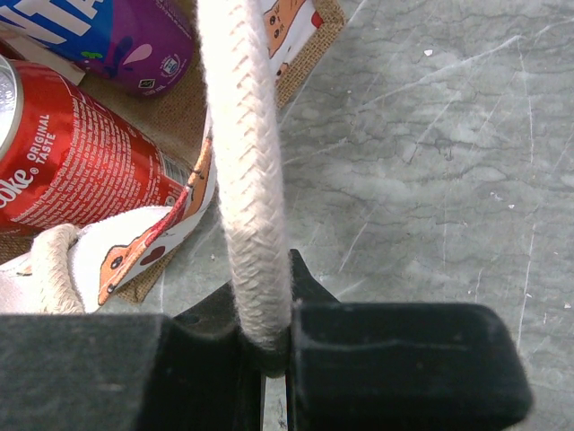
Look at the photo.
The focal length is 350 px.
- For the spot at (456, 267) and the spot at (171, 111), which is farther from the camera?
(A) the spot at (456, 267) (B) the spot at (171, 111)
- B
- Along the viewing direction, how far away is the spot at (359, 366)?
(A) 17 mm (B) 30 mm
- B
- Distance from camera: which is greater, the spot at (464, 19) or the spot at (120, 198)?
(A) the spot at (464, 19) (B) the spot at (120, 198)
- A
